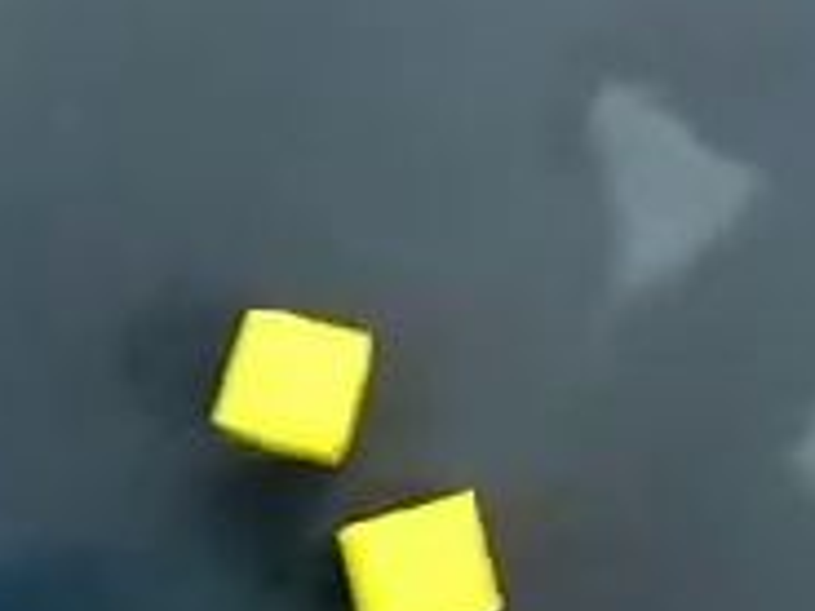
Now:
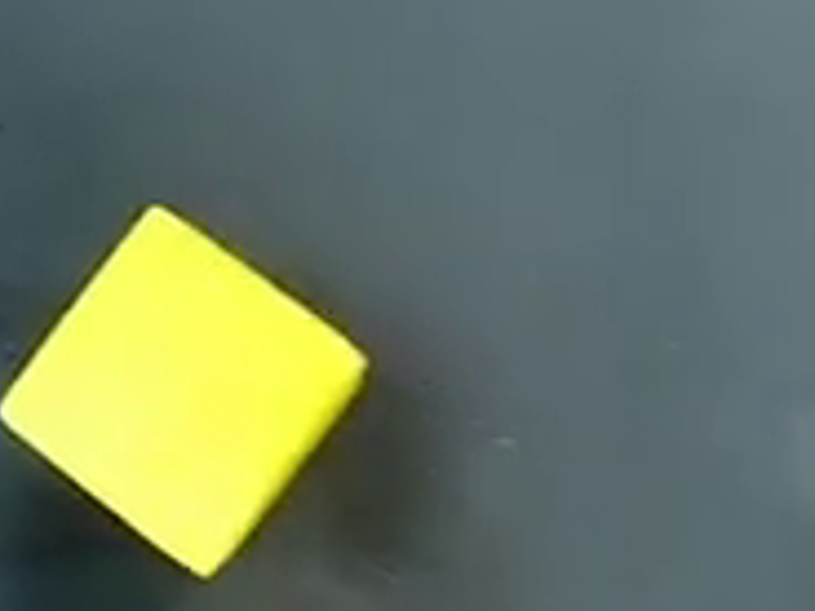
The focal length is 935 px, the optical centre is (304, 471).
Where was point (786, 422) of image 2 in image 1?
[582, 296]
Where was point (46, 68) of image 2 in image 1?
[149, 267]
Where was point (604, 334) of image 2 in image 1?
[472, 292]
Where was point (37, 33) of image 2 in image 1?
[135, 250]
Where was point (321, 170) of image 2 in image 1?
[308, 269]
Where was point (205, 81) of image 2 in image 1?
[234, 246]
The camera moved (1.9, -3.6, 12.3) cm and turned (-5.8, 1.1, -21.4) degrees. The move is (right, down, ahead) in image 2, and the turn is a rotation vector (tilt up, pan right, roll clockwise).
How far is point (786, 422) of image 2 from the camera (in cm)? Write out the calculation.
In image 1: (582, 296)
Lens distortion: too large to triangulate
Depth by eye ≈ 12.6 cm
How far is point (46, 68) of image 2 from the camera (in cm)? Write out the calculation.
In image 1: (149, 267)
Lens distortion: too large to triangulate
Depth by eye ≈ 12.9 cm
